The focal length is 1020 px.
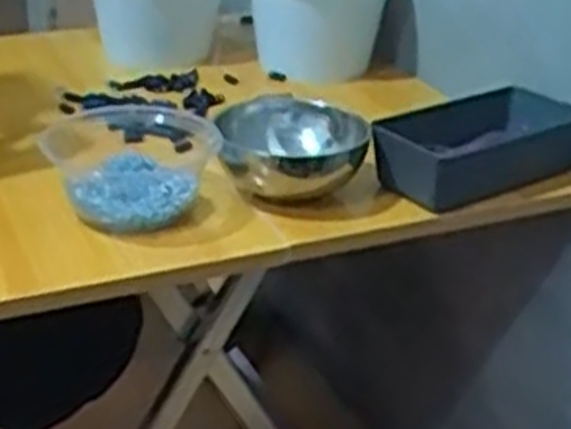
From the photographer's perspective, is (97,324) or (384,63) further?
(384,63)

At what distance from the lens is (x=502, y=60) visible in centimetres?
97.0

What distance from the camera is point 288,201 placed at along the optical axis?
2.653 feet

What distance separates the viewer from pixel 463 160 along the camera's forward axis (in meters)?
0.807

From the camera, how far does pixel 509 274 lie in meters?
1.002

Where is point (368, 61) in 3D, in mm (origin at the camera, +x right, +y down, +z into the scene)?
(92, -169, 1128)

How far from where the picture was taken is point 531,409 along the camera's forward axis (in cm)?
106.2

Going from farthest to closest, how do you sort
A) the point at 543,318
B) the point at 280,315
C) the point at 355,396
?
the point at 280,315 → the point at 355,396 → the point at 543,318

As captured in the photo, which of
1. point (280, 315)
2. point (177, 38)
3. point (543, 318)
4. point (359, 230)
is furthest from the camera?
point (280, 315)

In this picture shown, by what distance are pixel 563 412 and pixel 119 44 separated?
23.46 inches

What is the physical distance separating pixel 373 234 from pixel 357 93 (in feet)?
1.206

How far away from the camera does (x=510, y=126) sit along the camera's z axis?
2.951 ft

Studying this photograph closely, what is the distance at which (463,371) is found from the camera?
1.133 metres

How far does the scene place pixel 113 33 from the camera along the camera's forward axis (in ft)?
3.527

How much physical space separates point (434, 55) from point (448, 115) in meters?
0.209

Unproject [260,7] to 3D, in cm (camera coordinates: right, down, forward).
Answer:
(-2.6, -21.9, 106.8)

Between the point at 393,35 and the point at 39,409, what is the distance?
54.2 centimetres

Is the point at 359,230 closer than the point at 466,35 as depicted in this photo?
Yes

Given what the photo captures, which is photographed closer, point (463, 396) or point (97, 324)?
point (97, 324)

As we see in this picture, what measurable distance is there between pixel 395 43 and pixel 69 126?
0.424 m

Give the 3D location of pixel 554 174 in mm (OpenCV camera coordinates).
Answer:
(226, -34, 866)

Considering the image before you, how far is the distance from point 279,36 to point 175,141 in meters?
0.239

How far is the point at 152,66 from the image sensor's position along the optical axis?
1.105 meters
